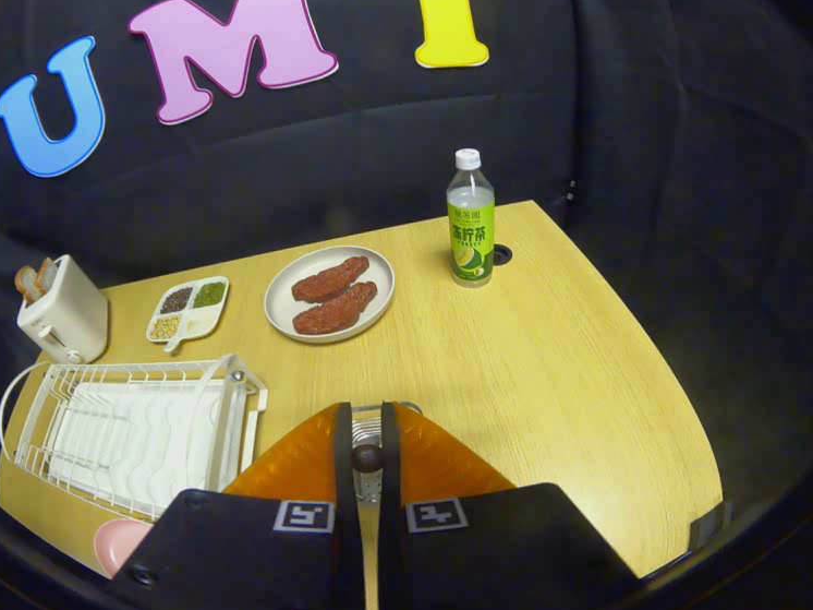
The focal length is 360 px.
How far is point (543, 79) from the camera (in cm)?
61.8
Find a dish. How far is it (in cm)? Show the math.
Pixel: (329, 294)
Endpoints: (269, 322), (390, 267)
Apparent span = √((390 − 269)² + (322 − 267)²) = 133 px
Physical span ≈ 20.2 cm
Distance = focal length × physical span ÷ apparent span = 360 × 20.2 ÷ 133 = 54.7 cm
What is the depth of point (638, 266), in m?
0.681
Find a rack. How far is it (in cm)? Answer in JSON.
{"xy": [132, 435], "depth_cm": 35.5}
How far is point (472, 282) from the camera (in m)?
0.478
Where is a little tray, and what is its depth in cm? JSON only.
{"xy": [189, 307], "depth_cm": 56.5}
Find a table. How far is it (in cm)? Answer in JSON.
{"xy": [557, 370], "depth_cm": 34.7}
